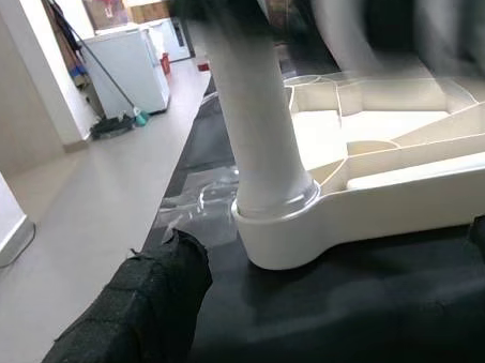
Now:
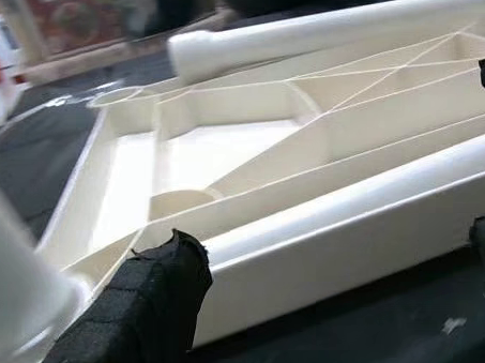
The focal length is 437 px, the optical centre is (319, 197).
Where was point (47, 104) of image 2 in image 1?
hidden
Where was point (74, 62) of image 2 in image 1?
hidden
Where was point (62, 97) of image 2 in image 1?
hidden
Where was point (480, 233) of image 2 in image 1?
on the gripper
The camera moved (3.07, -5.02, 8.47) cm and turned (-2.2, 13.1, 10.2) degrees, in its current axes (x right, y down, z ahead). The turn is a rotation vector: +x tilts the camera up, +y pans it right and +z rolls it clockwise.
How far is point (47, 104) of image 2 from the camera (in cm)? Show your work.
Same point in image 1: hidden, so can't triangulate
Estimated depth ≈ 64.8 cm
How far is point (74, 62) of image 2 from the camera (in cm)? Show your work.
Same point in image 1: hidden, so can't triangulate
Estimated depth ≈ 100.7 cm
